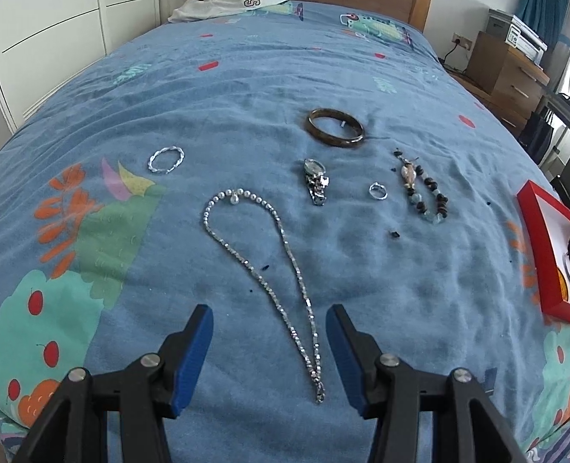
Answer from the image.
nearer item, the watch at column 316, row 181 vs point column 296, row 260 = point column 296, row 260
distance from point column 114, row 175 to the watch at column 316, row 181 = 21.1 cm
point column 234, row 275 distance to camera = 18.6 cm
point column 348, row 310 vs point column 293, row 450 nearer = point column 293, row 450
